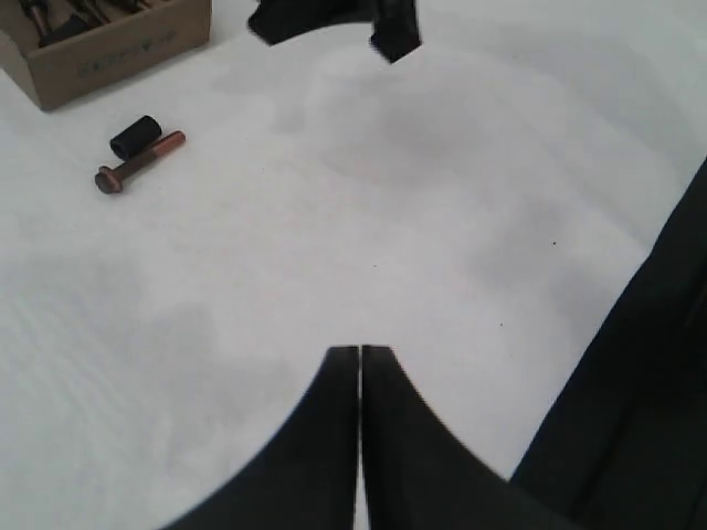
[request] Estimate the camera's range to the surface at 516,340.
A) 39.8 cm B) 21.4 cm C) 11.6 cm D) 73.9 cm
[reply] A
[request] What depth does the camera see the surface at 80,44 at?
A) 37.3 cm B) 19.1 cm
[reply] A
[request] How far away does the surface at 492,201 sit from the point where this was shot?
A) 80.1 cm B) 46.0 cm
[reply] B
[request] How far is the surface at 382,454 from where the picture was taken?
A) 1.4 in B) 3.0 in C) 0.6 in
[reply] B
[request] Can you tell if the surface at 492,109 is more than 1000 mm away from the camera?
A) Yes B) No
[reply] B
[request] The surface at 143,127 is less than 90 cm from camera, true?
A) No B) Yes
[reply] B
